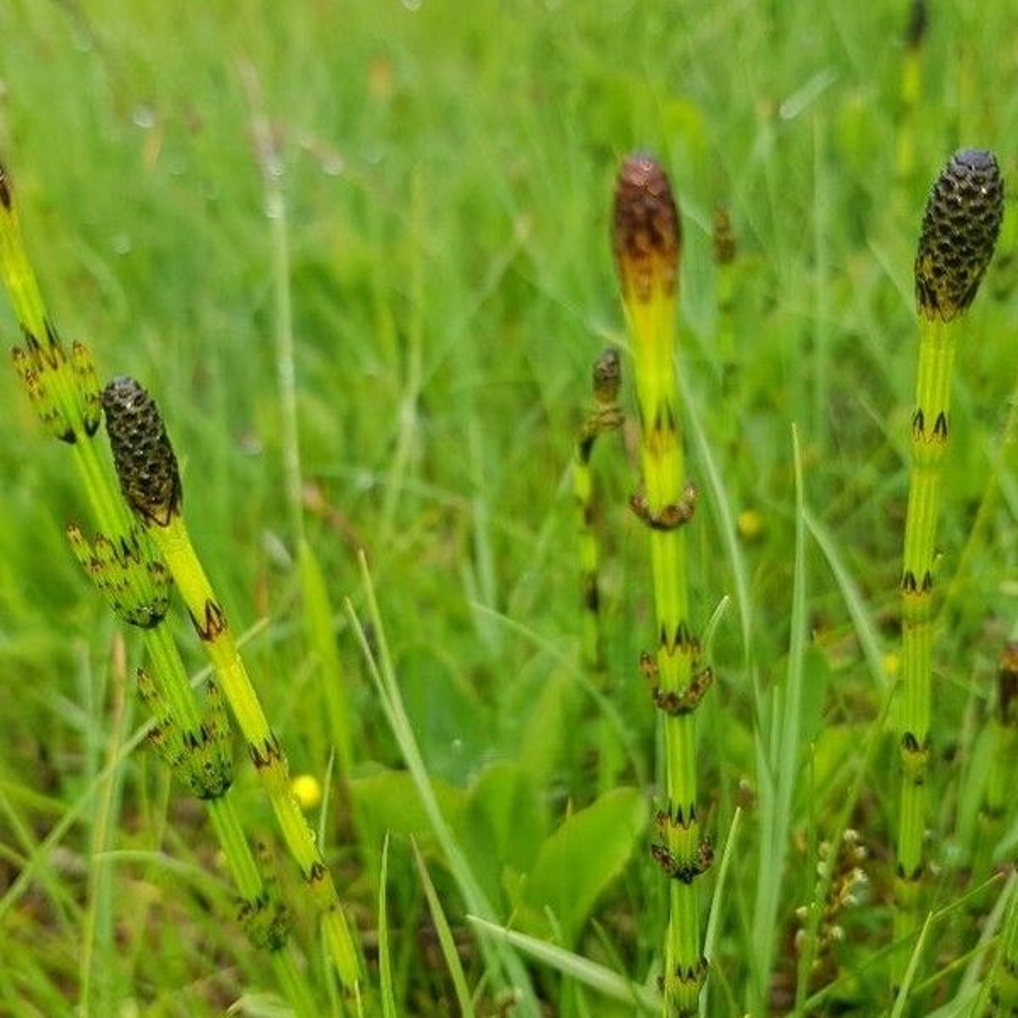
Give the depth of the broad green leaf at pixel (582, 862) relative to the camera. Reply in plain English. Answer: 31.4 centimeters from the camera.
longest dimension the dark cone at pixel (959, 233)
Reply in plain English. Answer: close to 2.1 centimeters
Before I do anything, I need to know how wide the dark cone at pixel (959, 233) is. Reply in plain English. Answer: I'd say 0.9 centimeters.
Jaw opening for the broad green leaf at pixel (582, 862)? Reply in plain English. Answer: Roughly 1.2 centimeters.
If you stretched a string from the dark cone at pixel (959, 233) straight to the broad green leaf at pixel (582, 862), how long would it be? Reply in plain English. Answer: That's roughly 13.4 centimeters.
